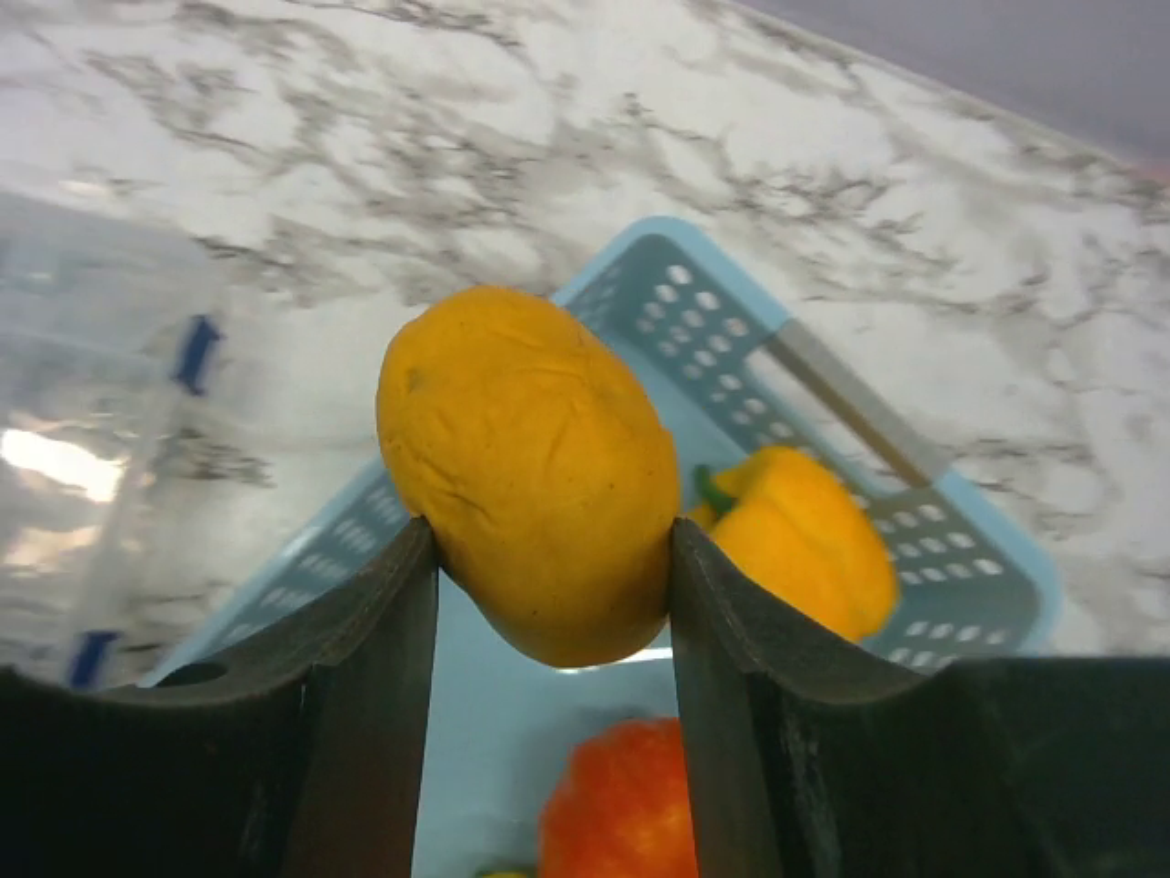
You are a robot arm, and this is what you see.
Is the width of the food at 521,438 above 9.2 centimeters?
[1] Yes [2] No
2
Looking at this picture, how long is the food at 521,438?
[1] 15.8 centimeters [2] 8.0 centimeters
2
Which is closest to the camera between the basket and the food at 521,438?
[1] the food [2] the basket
1
